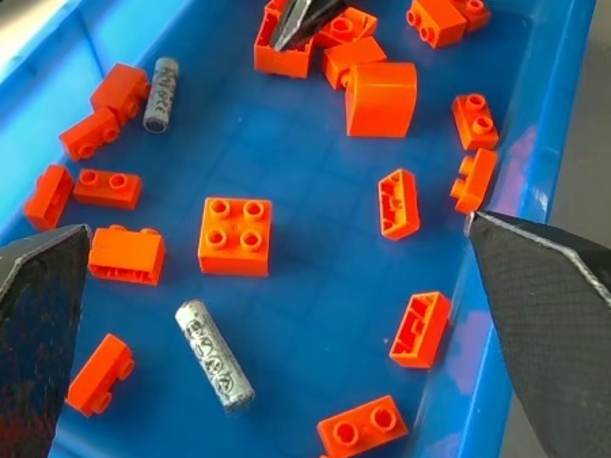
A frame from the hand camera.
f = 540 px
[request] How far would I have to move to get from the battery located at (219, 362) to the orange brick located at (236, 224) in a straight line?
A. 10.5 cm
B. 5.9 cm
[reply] B
